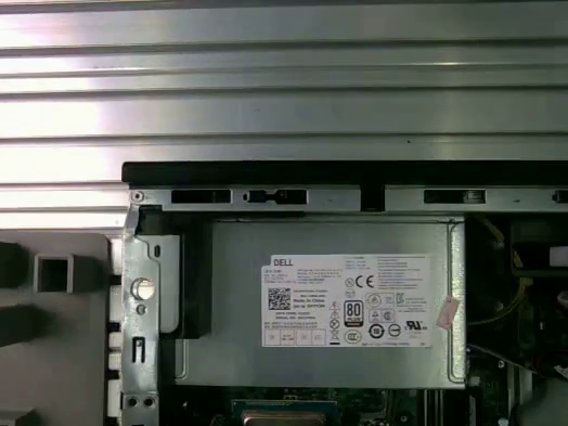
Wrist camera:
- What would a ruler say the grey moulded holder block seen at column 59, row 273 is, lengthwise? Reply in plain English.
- 5.5 centimeters, roughly.
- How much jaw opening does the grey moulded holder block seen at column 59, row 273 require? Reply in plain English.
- 2.8 centimeters, roughly.
